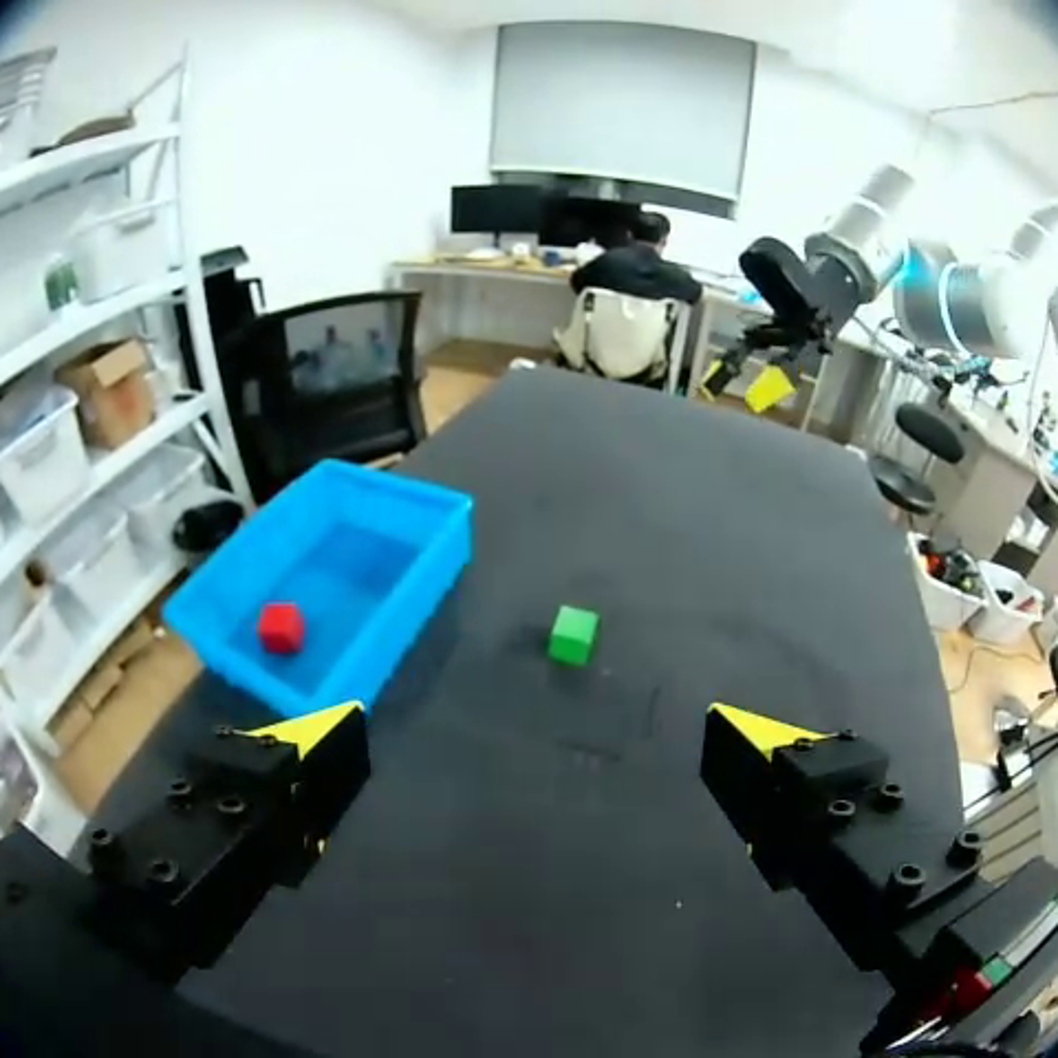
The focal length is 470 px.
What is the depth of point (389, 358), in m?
1.117
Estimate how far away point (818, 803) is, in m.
0.053
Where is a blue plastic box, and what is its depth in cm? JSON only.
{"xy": [355, 545], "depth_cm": 43.6}
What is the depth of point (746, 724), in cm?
8.6
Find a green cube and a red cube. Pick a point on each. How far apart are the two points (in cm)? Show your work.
Green cube: at (571, 638), depth ≈ 34.1 cm
Red cube: at (283, 622), depth ≈ 32.0 cm
Difference across the image ≈ 22.3 cm
Depth difference = 34.1 − 32.0 = 2.1 cm
Total distance = √(difference across the image² + depth difference²) = √(22.3² + 2.1²) = 22.4 cm
